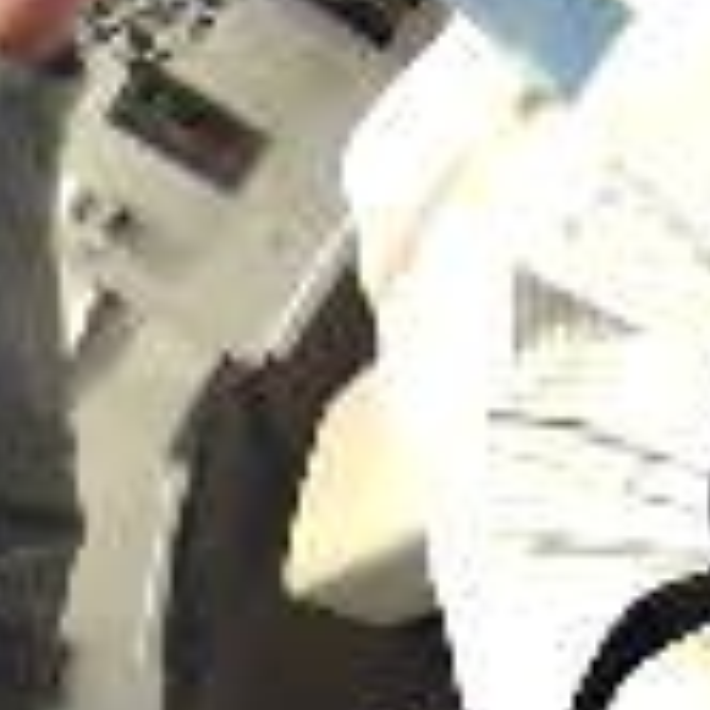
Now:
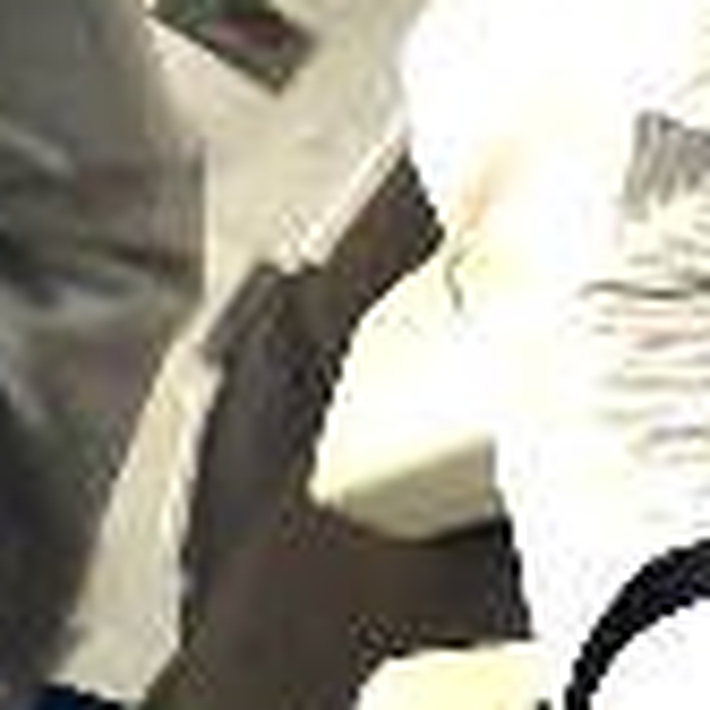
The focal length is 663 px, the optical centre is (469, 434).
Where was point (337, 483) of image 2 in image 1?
[314, 574]
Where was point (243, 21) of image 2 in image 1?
[197, 124]
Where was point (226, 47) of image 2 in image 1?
[181, 150]
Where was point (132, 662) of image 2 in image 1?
out of view
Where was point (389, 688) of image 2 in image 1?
out of view
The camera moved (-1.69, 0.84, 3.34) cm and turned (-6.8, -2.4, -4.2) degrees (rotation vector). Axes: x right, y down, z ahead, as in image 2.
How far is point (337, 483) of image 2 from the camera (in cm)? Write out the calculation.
In image 1: (314, 574)
Lens distortion: small
With the camera's turn undone = (314, 574) rotated by (6.8, 2.4, 4.2) degrees = (339, 482)
Shift in x = 339 − 337 = 2 px, too small to triangulate
Depth ≈ 115.7 cm
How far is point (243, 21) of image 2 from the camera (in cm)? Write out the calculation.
In image 1: (197, 124)
Lens distortion: too large to triangulate
Depth ≈ 258.1 cm
